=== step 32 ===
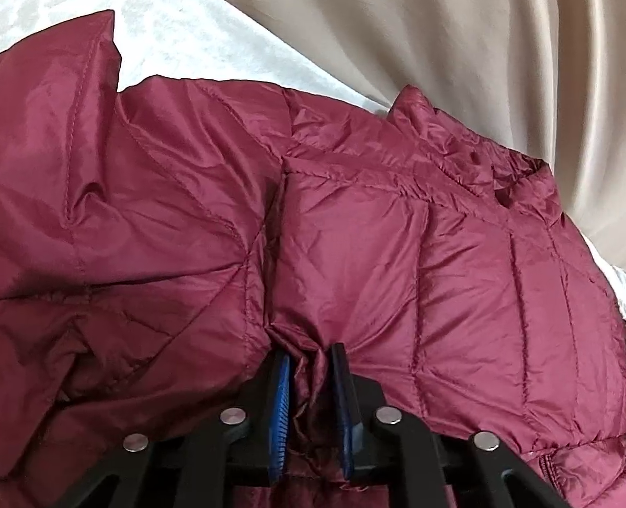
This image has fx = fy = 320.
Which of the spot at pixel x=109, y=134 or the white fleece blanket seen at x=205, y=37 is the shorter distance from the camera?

The spot at pixel x=109, y=134

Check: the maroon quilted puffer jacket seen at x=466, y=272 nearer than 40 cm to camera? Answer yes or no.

Yes

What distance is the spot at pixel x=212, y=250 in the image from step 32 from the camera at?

About 11.2 cm

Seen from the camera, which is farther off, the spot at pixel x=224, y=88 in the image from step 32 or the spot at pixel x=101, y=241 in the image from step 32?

The spot at pixel x=224, y=88 in the image from step 32

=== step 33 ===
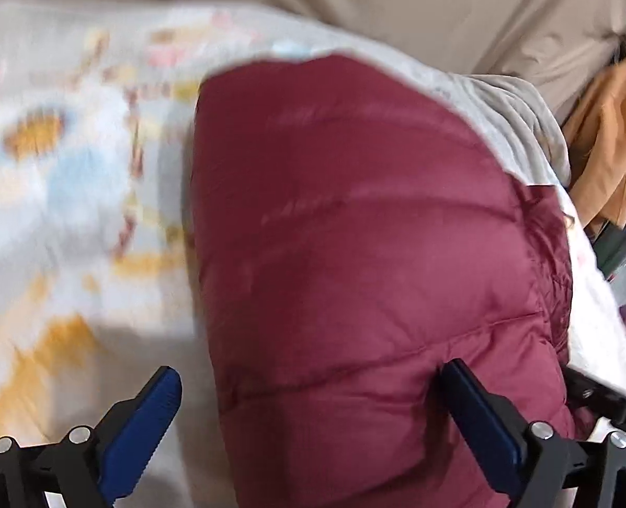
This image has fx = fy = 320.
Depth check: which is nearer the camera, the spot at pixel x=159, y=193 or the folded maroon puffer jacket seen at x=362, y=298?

The folded maroon puffer jacket seen at x=362, y=298

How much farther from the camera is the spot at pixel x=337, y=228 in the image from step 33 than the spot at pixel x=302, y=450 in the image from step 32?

3.7 cm

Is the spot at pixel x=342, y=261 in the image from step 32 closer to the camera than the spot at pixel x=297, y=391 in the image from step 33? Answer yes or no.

No

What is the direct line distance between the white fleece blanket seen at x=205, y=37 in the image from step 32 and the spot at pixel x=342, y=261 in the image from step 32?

About 22.5 cm

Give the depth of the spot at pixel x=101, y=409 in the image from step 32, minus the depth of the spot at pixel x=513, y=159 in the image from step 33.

-42.5 cm

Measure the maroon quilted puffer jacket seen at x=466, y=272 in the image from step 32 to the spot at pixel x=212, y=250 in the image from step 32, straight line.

About 12.1 cm

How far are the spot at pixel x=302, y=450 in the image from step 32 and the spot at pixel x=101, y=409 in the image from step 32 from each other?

About 6.4 cm

